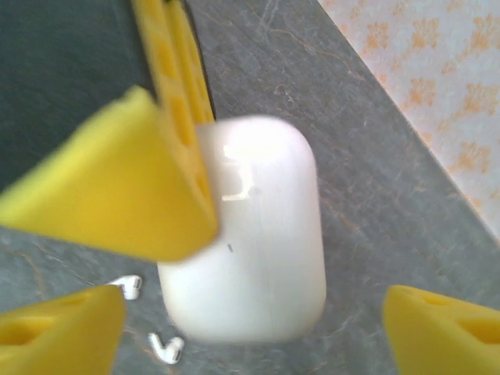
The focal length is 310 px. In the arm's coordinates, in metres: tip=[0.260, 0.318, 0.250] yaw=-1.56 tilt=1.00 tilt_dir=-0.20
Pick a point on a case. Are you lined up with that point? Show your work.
Case: at (254, 266)
Where the gripper would land if lowered straight down: (254, 299)
Gap right in the picture ≈ -0.008 m
Gap up in the picture ≈ 0.004 m
Picture right, in the arm's axes = (cos(yaw), sin(yaw)) = (cos(-1.56), sin(-1.56)) = (0.011, -1.000)
Picture up, in the arm's axes = (-sin(yaw), cos(yaw)) = (1.000, 0.011)
Move = gap right × picture right + gap up × picture up = -0.008 × (0.011, -1.000) + 0.004 × (1.000, 0.011) = (0.004, 0.008) m
Target = tip + move = (0.260, 0.318) + (0.004, 0.008) = (0.264, 0.326) m
Distance to move = √(0.004² + 0.008²) = 0.009 m
Lined up (within 0.02 m)? 0.009 < 0.02, so yes
